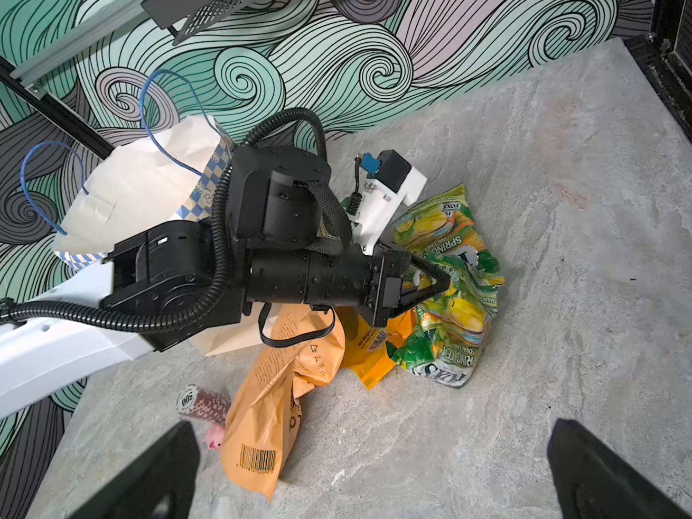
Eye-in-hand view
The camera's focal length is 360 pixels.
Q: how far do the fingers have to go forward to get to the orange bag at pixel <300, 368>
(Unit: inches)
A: 9.6 in.
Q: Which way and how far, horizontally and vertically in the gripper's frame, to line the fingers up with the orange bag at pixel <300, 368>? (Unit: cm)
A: Left by 8.0 cm, down by 22.5 cm.
